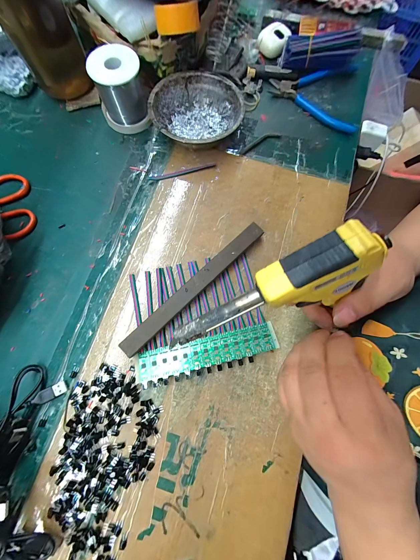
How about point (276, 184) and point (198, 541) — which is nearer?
point (198, 541)

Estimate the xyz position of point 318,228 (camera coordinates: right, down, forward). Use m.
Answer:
(0.147, -0.070, 0.310)

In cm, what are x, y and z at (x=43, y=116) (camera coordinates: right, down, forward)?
(-25.4, -25.0, 34.8)

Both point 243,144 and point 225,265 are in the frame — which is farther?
point 243,144

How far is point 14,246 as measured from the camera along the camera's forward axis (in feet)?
0.977

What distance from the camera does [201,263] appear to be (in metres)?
0.294

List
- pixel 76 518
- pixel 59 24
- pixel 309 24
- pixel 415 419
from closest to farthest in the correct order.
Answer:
pixel 415 419, pixel 76 518, pixel 59 24, pixel 309 24

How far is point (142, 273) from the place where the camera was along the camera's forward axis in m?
0.288

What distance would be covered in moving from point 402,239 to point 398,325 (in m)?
0.103

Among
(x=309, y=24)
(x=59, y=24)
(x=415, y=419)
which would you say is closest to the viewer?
(x=415, y=419)

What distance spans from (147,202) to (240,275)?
0.534ft

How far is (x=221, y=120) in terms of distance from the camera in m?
0.346

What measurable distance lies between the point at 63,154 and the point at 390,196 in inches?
36.37

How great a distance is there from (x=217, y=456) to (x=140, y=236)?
27.2cm

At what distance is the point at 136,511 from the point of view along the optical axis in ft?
0.754

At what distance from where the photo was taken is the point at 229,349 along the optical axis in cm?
26.3

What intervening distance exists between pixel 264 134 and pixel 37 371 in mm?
434

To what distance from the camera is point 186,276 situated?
0.288m

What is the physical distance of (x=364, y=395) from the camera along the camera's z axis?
0.473ft

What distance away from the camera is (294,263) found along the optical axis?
162 millimetres

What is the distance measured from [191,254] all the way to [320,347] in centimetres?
18.2

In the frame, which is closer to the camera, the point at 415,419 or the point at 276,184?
the point at 415,419

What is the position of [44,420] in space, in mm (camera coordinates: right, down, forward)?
(-182, 155, 252)
